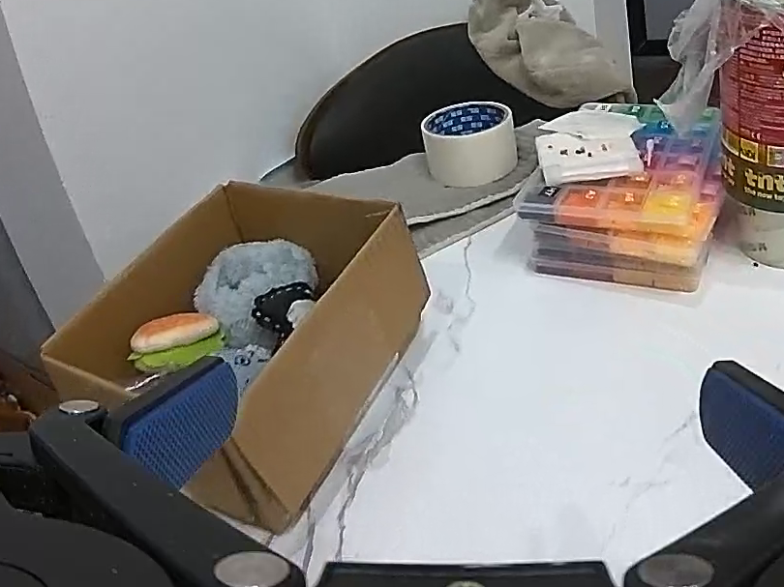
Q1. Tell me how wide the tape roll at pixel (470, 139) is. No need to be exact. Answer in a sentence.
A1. From the image, the width of the tape roll at pixel (470, 139) is estimated at 8 cm.

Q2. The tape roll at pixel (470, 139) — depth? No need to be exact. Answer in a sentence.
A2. In this image, the depth of the tape roll at pixel (470, 139) is roughly 64 cm.

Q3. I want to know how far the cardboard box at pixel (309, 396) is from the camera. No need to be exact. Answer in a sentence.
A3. The cardboard box at pixel (309, 396) lies at roughly 37 cm from the camera.

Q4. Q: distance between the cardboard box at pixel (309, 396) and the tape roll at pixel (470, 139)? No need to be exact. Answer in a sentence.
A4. The cardboard box at pixel (309, 396) and the tape roll at pixel (470, 139) sit about 33 cm from each other.

